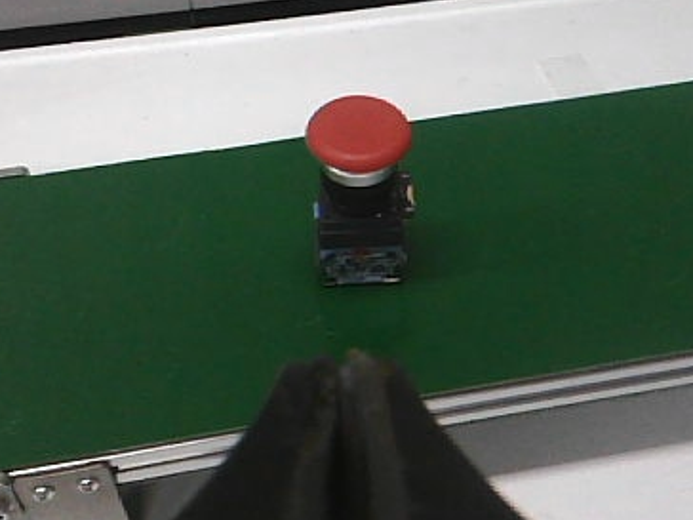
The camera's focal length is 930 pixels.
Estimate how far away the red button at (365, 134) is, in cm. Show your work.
Physical size ≈ 3.5 cm
Endpoints: (307, 134), (410, 134)
Size in pixels = 410 − 307 = 103 px
Depth = focal length × physical size / size in pixels = 930 × 3.5 / 103 = 31.6 cm
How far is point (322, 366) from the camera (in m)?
0.11
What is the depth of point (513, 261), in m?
0.38
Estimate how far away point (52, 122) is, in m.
0.55
